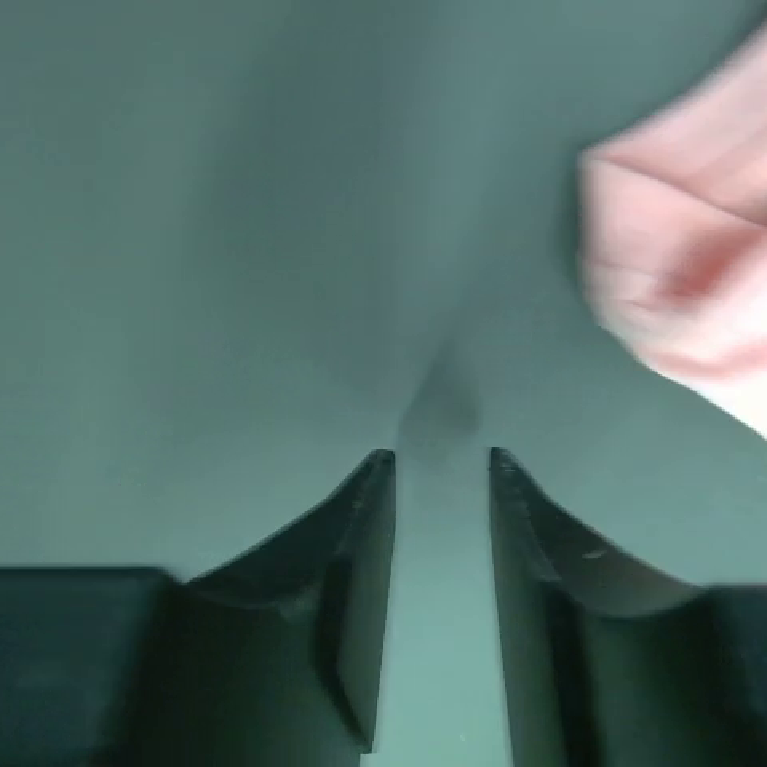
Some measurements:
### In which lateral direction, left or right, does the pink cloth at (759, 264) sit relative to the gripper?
That's right.

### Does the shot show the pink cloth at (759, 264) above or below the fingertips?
In the shot, the pink cloth at (759, 264) is above the fingertips.

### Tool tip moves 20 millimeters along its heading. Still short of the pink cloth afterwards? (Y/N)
Y

